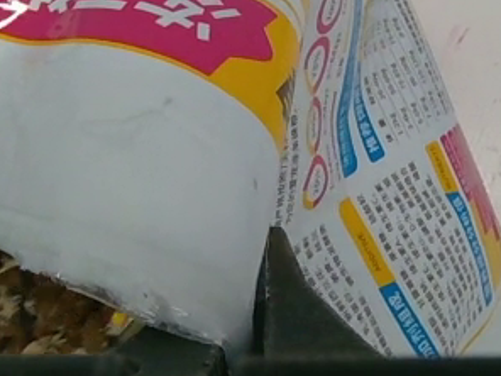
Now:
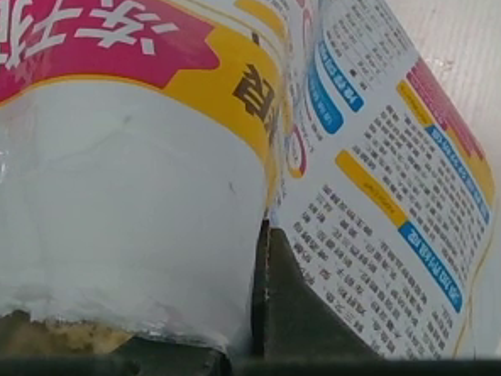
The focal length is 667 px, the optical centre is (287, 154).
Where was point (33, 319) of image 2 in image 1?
moved
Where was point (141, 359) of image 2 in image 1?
on the gripper
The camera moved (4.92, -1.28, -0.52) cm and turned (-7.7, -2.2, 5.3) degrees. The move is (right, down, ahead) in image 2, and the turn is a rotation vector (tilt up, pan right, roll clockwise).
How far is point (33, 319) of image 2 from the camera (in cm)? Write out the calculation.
Match in image 1: it moved, so can't triangulate
Depth by eye ≈ 10.8 cm
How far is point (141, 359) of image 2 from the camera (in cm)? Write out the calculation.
Match in image 1: it moves with the camera, so can't triangulate
Depth by eye ≈ 7.8 cm
